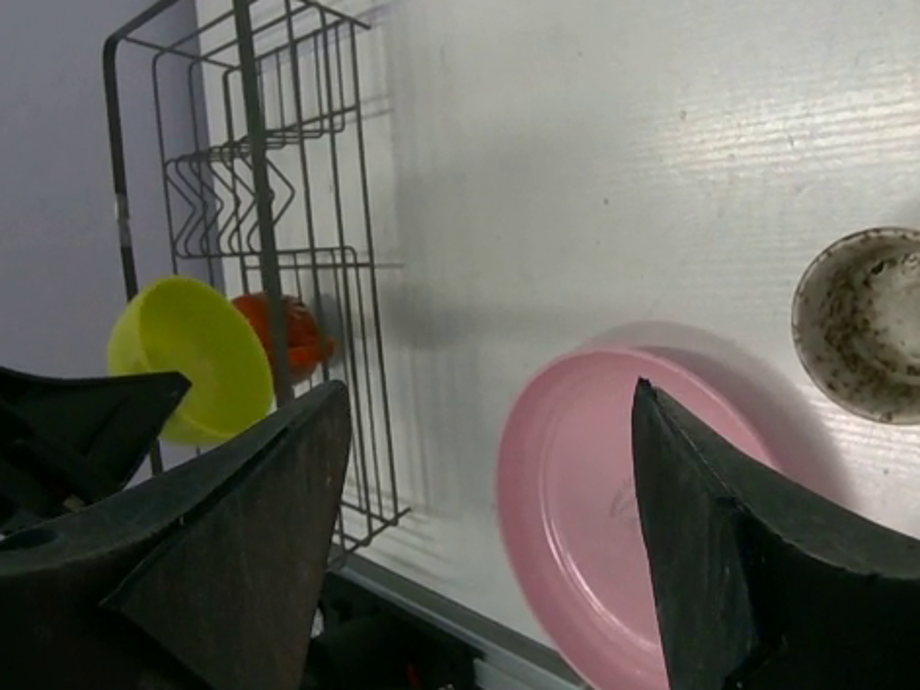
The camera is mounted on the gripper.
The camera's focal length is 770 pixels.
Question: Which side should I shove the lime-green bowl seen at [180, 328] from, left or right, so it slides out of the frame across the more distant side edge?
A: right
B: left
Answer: B

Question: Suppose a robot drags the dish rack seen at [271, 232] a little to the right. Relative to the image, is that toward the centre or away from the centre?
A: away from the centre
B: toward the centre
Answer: B

